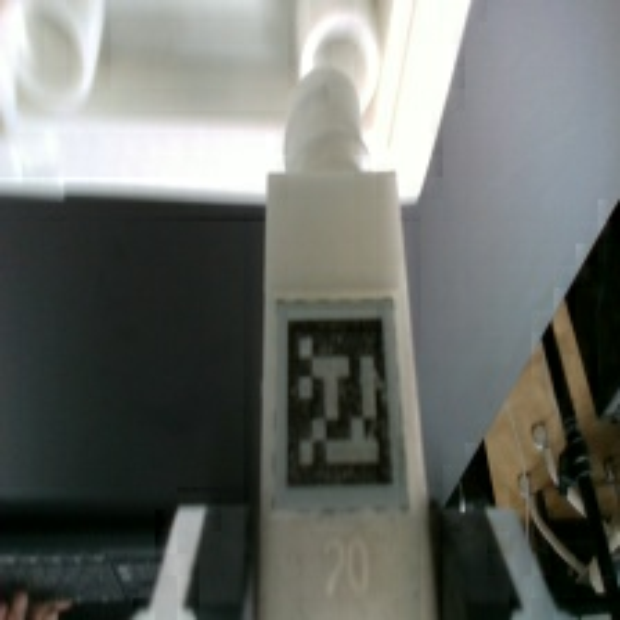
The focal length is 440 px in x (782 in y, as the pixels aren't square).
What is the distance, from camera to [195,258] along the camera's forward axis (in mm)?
278

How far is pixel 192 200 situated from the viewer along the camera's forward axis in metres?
0.255

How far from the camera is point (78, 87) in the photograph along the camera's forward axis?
0.607 ft

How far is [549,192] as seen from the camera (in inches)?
10.66

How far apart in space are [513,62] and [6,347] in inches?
13.45

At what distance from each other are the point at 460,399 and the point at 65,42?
33.3 cm

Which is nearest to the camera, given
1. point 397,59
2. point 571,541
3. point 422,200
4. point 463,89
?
point 397,59

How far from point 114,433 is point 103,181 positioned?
21.3 centimetres

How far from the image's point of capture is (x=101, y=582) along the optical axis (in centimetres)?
53.6

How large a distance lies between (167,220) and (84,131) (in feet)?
0.236

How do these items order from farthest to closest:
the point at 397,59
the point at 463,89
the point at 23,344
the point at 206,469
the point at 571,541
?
the point at 571,541 > the point at 206,469 > the point at 23,344 > the point at 463,89 > the point at 397,59

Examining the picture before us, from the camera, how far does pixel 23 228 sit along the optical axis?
0.838ft

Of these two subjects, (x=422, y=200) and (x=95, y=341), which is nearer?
(x=422, y=200)

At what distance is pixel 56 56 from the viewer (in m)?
0.179

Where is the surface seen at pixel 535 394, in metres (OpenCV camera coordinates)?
(0.905, 0.206, 1.797)

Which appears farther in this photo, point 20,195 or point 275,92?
point 20,195

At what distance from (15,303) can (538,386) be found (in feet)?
6.080

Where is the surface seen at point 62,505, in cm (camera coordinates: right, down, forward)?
(-25.5, 11.4, 44.4)

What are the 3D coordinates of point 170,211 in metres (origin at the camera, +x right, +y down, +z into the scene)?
(-0.085, -0.031, 0.258)

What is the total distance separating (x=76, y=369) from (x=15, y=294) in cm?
5.8

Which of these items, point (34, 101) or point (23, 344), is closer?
point (34, 101)

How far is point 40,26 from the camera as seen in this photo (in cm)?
17.5

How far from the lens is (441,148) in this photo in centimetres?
24.8
